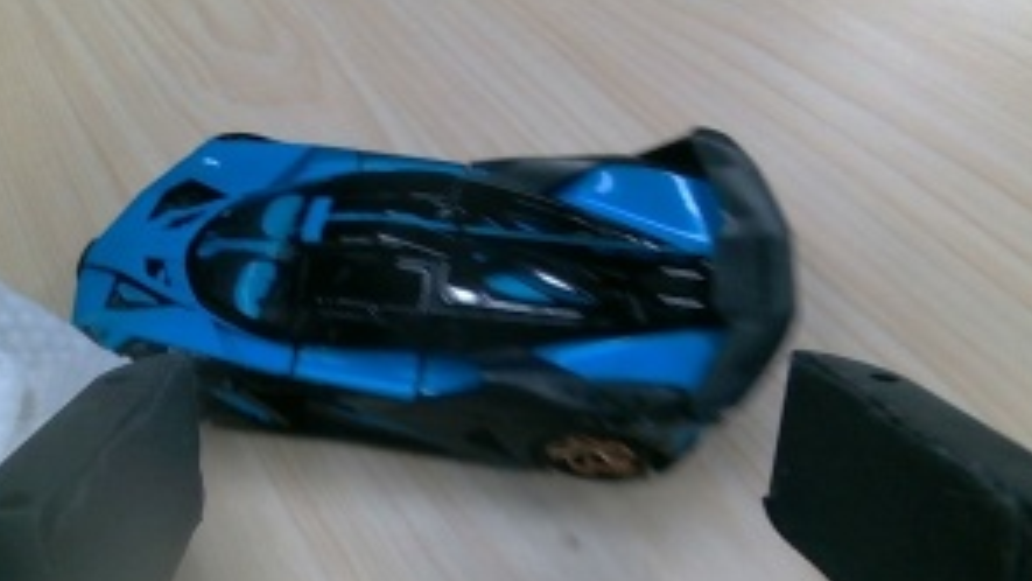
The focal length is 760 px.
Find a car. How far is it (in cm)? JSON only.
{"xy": [526, 309], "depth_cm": 14.0}
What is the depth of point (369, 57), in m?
0.234
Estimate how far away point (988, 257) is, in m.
0.172
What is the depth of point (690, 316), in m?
0.137
